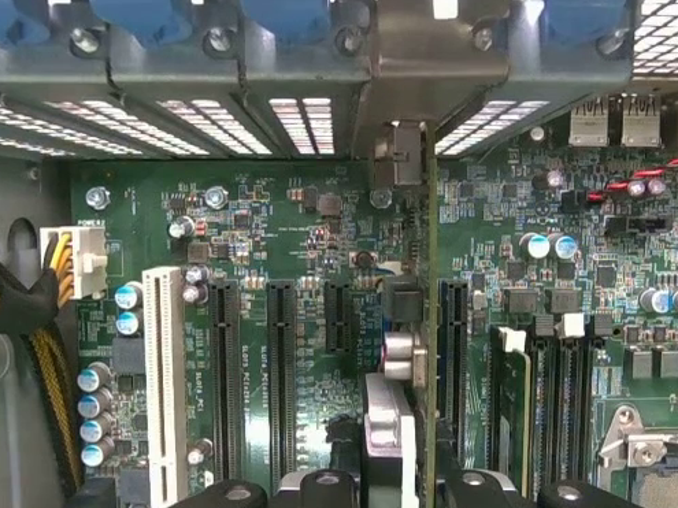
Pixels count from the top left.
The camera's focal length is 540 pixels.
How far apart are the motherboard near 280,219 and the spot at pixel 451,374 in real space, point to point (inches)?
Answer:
3.3 inches
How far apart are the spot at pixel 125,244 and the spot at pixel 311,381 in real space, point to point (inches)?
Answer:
3.3 inches
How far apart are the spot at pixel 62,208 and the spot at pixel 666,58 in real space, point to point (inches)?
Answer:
7.8 inches
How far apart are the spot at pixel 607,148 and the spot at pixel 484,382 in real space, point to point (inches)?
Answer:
3.8 inches
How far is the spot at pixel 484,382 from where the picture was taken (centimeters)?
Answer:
19.8 centimeters
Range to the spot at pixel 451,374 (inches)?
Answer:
7.6 inches
